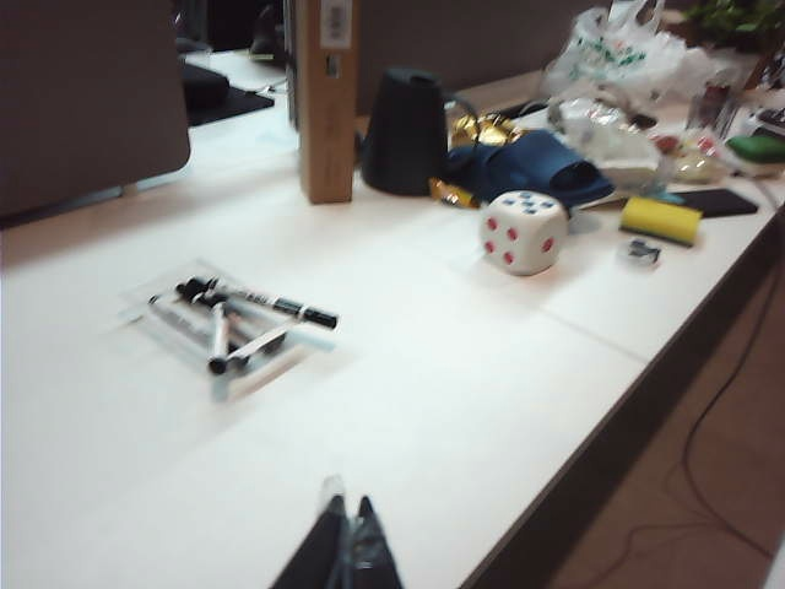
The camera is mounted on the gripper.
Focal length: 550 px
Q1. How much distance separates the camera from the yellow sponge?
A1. 802 millimetres

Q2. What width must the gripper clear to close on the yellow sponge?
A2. 47 millimetres

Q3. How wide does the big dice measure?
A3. 111 millimetres

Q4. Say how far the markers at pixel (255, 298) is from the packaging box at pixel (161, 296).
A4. 131 millimetres

